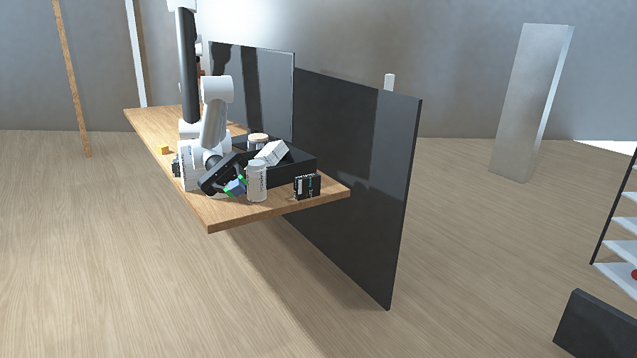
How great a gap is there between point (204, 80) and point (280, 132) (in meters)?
0.600

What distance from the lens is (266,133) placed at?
5.440 ft

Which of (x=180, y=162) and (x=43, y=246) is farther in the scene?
(x=43, y=246)

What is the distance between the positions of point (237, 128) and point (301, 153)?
0.650m

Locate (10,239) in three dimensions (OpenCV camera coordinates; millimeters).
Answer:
(-1781, 347, 2164)

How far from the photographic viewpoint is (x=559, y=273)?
2091 mm

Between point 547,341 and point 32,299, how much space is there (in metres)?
2.335

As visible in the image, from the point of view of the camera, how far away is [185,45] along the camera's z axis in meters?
1.449

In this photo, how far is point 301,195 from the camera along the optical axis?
124.6 cm

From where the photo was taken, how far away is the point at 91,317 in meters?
1.647

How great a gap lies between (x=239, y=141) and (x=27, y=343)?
1.188 meters

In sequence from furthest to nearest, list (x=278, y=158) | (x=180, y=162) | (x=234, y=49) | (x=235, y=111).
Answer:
(x=235, y=111) > (x=234, y=49) > (x=278, y=158) > (x=180, y=162)

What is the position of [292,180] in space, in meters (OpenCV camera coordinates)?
(-0.095, 0.007, 1.377)

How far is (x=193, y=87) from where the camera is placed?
4.936 feet

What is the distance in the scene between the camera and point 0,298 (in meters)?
1.729

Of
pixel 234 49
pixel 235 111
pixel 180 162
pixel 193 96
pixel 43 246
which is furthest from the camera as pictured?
pixel 43 246

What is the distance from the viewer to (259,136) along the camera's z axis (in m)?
1.544

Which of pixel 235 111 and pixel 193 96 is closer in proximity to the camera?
pixel 193 96

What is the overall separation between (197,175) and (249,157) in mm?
247

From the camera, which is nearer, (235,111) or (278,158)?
(278,158)

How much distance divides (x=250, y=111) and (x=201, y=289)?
2.963ft

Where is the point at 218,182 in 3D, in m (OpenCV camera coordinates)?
(-0.261, 0.008, 0.977)

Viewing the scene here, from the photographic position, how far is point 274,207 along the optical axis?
1201 mm
